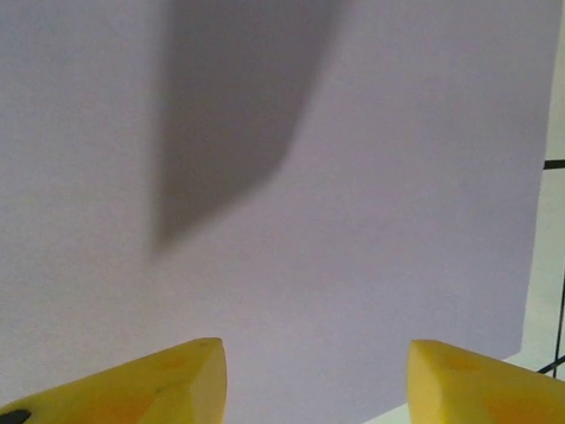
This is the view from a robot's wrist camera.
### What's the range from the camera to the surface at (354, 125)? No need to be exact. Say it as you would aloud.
Thirteen centimetres

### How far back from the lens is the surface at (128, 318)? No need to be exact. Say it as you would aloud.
Ten centimetres

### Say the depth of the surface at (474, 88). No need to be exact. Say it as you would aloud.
Sixteen centimetres

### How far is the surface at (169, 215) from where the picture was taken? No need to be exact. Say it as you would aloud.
Ten centimetres

